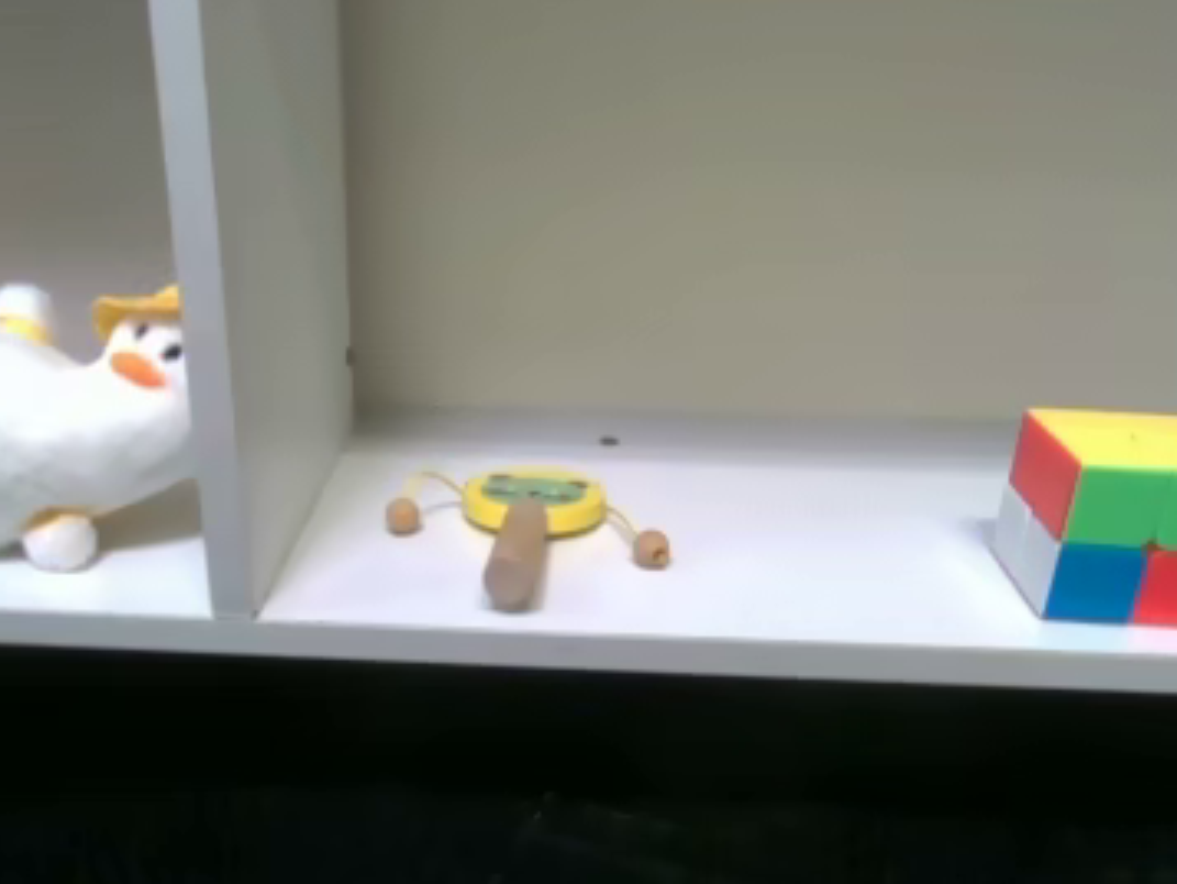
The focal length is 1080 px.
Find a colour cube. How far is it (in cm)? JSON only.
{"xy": [1129, 503], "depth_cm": 29.7}
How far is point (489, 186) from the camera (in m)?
0.451
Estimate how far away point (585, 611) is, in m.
0.322
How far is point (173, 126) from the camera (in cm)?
26.6
